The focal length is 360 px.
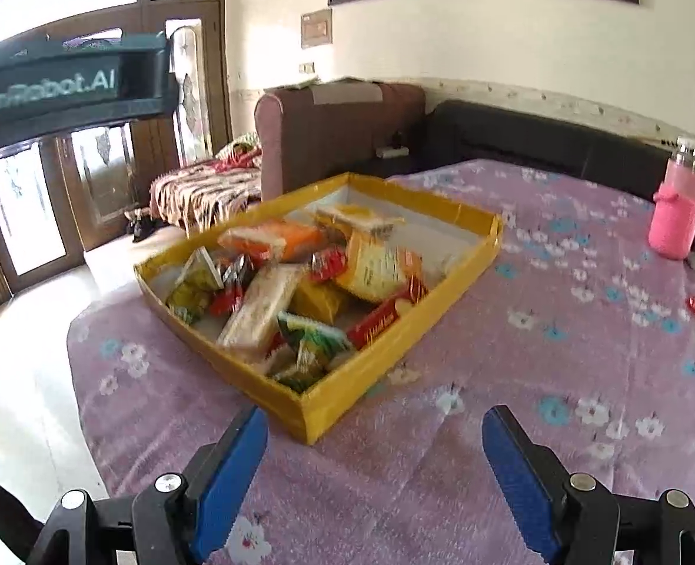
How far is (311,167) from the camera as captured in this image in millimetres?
1489

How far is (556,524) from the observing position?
54 millimetres

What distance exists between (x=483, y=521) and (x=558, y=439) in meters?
0.076

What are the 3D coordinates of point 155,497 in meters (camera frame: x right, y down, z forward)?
(-0.045, 0.047, 0.063)

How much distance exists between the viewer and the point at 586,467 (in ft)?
0.512

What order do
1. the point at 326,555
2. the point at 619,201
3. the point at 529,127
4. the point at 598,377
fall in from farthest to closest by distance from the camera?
the point at 529,127 > the point at 619,201 > the point at 598,377 > the point at 326,555

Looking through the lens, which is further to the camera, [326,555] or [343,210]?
[343,210]

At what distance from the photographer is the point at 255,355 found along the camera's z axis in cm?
22.8

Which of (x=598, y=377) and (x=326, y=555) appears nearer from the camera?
(x=326, y=555)

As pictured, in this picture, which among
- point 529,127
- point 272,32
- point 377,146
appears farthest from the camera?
point 272,32

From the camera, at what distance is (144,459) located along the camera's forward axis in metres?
0.169

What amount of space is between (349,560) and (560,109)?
190.6 centimetres

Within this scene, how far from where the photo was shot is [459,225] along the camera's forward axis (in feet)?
1.332

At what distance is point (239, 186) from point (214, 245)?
1732 mm

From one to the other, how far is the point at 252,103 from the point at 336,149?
6.204 feet

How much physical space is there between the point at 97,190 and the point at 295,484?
124.56 inches

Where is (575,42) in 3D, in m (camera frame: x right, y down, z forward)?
(1.048, -1.192, 1.188)

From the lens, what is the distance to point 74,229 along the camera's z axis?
2.240 metres

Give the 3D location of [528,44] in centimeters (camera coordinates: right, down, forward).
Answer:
(86.5, -122.3, 136.0)

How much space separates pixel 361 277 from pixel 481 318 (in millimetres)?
105

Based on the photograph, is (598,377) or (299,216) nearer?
(598,377)

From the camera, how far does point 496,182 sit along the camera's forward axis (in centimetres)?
63.7

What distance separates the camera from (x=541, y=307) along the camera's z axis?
294mm
